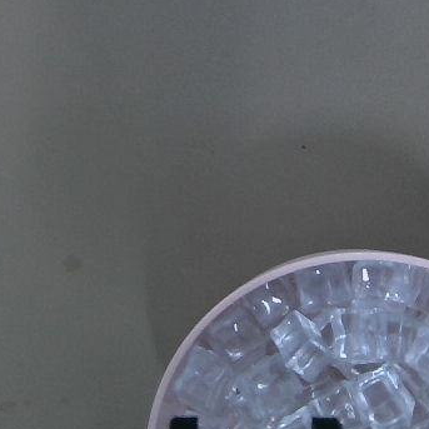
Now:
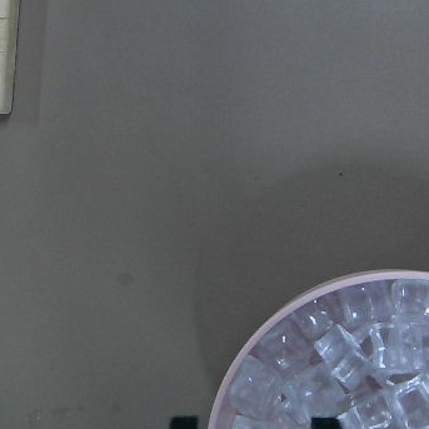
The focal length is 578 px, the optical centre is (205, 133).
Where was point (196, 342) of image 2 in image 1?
[150, 330]
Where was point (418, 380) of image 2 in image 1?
[383, 370]
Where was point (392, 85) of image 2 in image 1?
[359, 48]
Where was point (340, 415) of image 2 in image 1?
[300, 409]
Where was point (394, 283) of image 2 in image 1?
[355, 265]
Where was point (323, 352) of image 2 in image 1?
[279, 340]
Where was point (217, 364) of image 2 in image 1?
[172, 353]
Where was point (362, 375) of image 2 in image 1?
[322, 365]
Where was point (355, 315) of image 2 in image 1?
[311, 301]
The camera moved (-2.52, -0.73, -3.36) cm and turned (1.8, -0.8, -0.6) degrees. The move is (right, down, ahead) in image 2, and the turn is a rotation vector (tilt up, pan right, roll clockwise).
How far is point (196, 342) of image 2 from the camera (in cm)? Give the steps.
Match in image 1: (150, 330)
Lens distortion: small
Corrected for the turn = (150, 330) rotated by (-1.8, 0.8, 0.6) degrees = (155, 350)
Disparity in x = 155 - 196 = -41 px
Pixels from centre = 155 - 205 = -50 px
Depth = (focal length * move right - pixels from centre * move ahead) / disparity = (578 * (-2.52) - (-50) * (-3.36)) / (-41) = (-1456.56 - 168) / (-41) = -1624.56 / (-41) = 39.6 cm
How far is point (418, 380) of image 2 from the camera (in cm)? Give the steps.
Match in image 1: (383, 370)
Lens distortion: small
Corrected for the turn = (383, 370) rotated by (-1.8, 0.8, 0.6) degrees = (392, 395)
Disparity in x = 392 - 418 = -26 px
Pixels from centre = 392 - 205 = 187 px
Depth = (focal length * move right - pixels from centre * move ahead) / disparity = (578 * (-2.52) - 187 * (-3.36)) / (-26) = (-1456.56 - (-628.32)) / (-26) = -828.24 / (-26) = 31.9 cm
